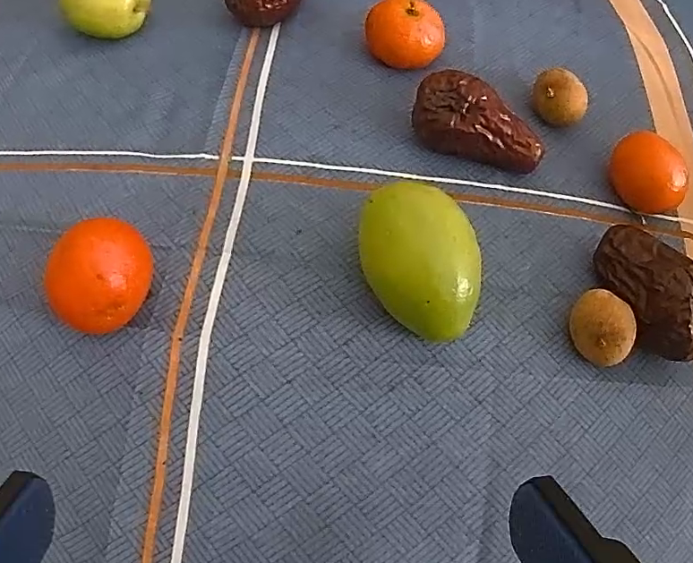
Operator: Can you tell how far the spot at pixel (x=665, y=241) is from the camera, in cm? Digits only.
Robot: 21.1
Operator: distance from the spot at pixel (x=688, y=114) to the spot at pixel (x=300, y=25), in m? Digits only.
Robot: 0.207
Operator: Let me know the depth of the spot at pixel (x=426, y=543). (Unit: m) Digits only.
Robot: 0.156
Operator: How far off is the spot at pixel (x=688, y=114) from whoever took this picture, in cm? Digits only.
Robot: 24.1
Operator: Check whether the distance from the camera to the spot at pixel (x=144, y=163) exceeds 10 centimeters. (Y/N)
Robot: Y
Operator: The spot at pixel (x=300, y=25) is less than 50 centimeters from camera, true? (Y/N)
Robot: Y
